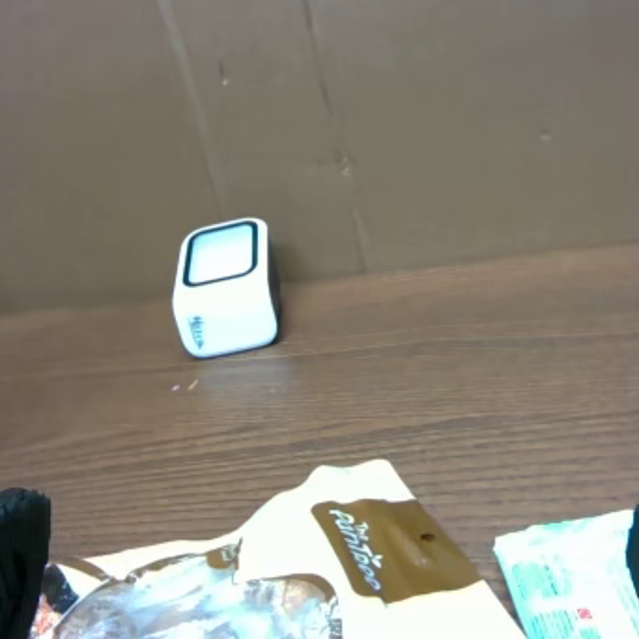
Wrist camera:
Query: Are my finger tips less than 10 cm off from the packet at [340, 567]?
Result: No.
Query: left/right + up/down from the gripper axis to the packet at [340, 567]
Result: Left 0.1 cm, then down 15.6 cm.
